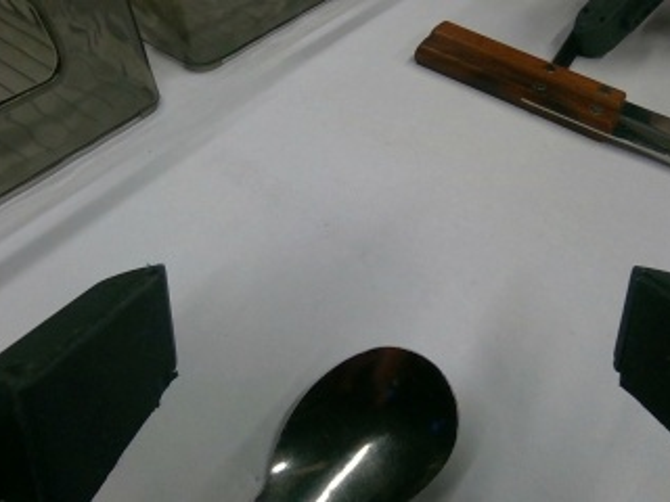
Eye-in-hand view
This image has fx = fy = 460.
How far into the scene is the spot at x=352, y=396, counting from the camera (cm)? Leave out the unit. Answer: 11.5
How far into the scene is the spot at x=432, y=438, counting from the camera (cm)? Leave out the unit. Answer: 10.9
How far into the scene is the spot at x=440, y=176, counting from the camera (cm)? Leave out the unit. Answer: 18.2
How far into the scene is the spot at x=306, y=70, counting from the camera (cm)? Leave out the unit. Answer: 22.2
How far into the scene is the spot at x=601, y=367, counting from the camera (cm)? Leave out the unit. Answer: 13.6
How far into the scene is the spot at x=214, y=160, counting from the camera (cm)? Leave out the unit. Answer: 18.4
